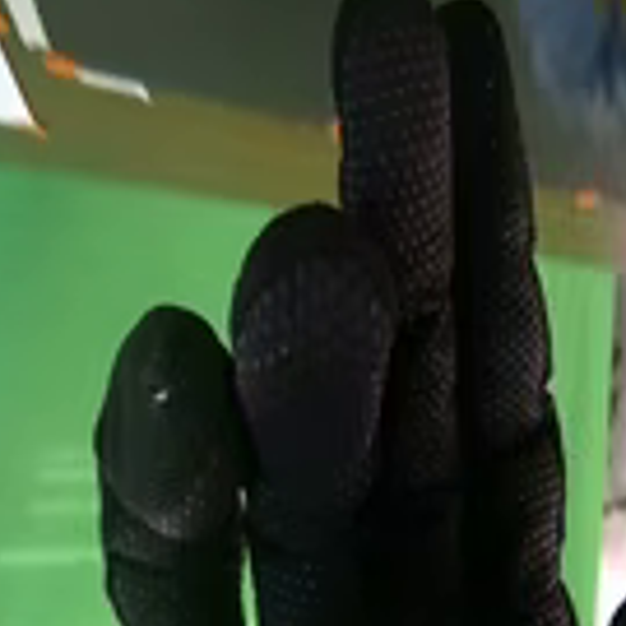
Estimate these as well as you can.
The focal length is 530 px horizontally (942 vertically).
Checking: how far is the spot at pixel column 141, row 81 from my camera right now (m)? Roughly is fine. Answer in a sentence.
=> From where the picture was taken, the spot at pixel column 141, row 81 is about 0.22 meters away.
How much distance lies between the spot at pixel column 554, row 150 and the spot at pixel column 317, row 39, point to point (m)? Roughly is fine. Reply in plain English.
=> Straight-line distance, the spot at pixel column 554, row 150 to the spot at pixel column 317, row 39: 0.13 meters.
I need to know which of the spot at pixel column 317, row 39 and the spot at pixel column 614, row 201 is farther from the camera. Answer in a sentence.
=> Between the spot at pixel column 317, row 39 and the spot at pixel column 614, row 201, the object deeper in the scene is the spot at pixel column 614, row 201.
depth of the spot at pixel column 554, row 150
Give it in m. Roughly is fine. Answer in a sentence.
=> Measured from the camera, the spot at pixel column 554, row 150 is 0.25 meters away.
